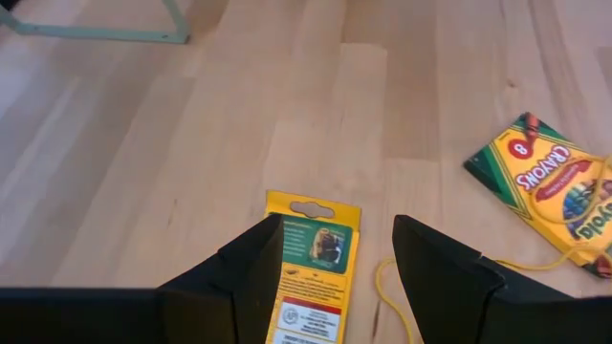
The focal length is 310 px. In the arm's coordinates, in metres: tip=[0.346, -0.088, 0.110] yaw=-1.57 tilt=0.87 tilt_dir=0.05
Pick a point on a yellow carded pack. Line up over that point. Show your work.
Yellow carded pack: pixel (311, 277)
Going straight down, the gripper lands at: (334, 286)
Gap right in the image ~ -0.015 m
Gap up in the image ~ 0.006 m
Image right, in the arm's axes = (cos(yaw), sin(yaw)) = (cos(-1.57), sin(-1.57)) = (0.001, -1.000)
Image up, in the arm's axes = (-sin(yaw), cos(yaw)) = (1.000, 0.001)
Move = gap right * image right + gap up * image up = -0.015 * (0.001, -1.000) + 0.006 * (1.000, 0.001) = (0.006, 0.015) m
New position = tip + move = (0.346, -0.088) + (0.006, 0.015) = (0.352, -0.073) m
Distance to move = sqrt(0.006**2 + 0.015**2) = 0.016 m
Lined up before moving (within 0.02 m)? 0.016 < 0.02, so yes
